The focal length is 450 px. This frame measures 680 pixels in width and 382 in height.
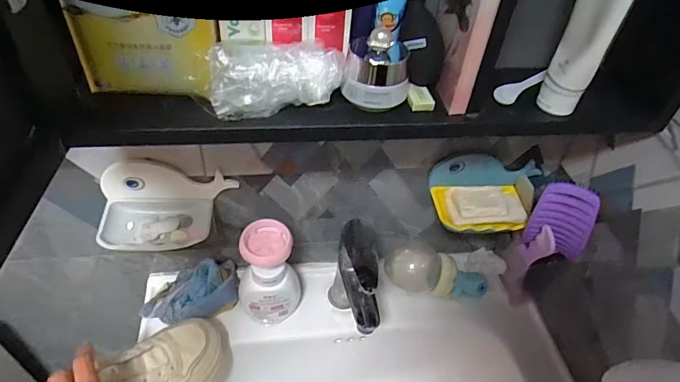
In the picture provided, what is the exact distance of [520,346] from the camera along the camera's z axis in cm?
65.2

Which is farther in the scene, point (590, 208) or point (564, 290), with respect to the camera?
point (564, 290)

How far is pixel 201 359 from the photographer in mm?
552

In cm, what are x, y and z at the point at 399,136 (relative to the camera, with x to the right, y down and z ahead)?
(5.5, -5.0, 41.3)

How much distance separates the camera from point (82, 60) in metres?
0.381

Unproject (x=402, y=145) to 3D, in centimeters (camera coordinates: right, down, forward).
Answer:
(8.1, -5.9, 57.4)

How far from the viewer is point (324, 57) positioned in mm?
391

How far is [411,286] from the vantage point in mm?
693

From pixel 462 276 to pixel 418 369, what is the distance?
0.165m

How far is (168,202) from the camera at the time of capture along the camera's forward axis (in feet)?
1.854

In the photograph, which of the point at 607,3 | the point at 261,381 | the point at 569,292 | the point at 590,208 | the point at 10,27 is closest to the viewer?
the point at 10,27

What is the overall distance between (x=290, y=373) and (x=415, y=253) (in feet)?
0.885

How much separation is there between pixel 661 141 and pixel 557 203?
0.120 m

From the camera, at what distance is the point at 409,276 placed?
69.3cm

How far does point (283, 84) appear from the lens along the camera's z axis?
1.277 ft

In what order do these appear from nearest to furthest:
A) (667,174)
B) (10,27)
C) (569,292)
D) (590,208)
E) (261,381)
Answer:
1. (10,27)
2. (667,174)
3. (590,208)
4. (569,292)
5. (261,381)

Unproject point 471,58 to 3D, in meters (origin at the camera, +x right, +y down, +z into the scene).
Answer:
(0.114, -0.115, 0.388)

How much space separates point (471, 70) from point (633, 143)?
243 mm

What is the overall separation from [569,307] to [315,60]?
485 mm

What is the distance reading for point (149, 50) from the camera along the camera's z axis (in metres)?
0.371

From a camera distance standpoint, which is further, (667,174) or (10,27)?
(667,174)

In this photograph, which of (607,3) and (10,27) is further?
(607,3)

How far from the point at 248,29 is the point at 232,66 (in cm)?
3.9
